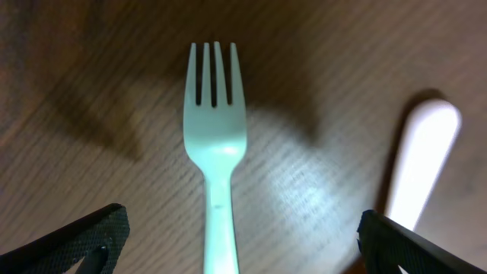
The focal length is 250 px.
Query: Please give the three-axis offset from the jaws to the fork at (214, 124). Report lengths in cm.
Result: 1.1 centimeters left, 3.4 centimeters up and 2.1 centimeters forward
Query: How far away is the white spoon at (434, 122) from the hand's fingertips? Report lengths in cm.
Result: ~9.6 centimeters
